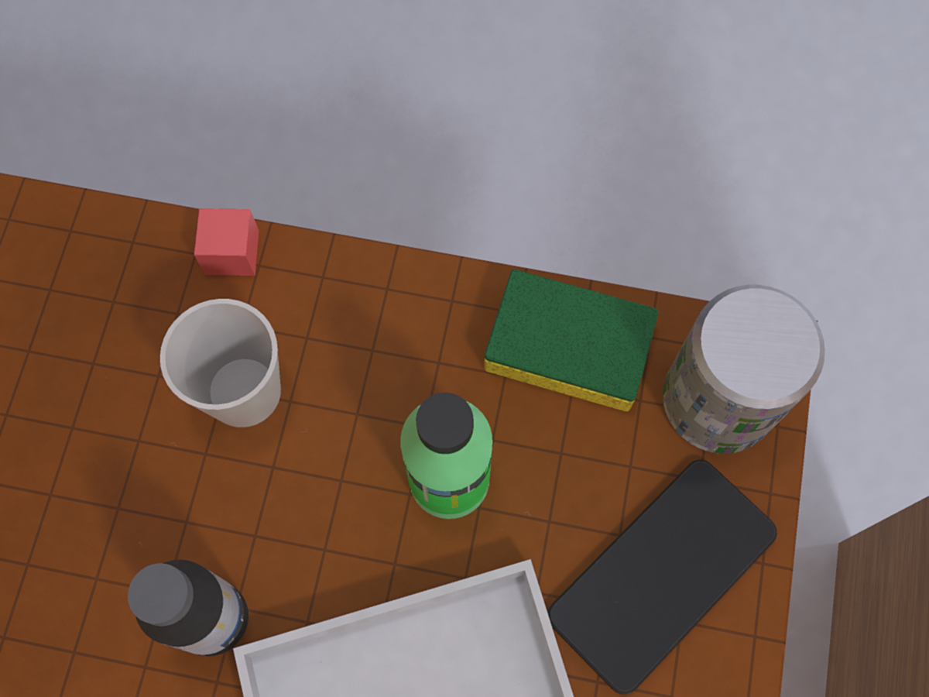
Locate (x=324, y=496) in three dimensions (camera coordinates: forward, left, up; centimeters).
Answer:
(70.0, 8.9, -9.3)

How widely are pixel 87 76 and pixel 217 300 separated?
42.97 inches

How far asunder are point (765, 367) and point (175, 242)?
0.402 m

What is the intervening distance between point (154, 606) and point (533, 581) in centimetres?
22.2

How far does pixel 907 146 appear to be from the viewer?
1563mm

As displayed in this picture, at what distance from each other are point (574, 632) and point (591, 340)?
181mm

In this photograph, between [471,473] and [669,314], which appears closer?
[471,473]

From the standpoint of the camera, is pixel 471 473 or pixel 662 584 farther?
pixel 662 584

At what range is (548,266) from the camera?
4.937 ft

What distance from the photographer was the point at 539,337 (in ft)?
2.309

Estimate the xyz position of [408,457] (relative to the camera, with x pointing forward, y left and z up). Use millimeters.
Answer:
(604, 31, -59)

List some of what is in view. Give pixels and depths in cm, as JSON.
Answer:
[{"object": "cup", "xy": [224, 362], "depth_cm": 72.1}, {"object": "can", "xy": [742, 368], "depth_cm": 61.1}]

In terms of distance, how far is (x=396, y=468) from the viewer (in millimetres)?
705

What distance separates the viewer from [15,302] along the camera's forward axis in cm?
74.4

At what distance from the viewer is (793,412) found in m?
0.716

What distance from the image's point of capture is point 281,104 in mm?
1591

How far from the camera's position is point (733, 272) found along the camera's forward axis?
150.0 cm

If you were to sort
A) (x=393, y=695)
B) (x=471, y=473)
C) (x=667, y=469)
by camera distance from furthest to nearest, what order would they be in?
(x=667, y=469)
(x=393, y=695)
(x=471, y=473)
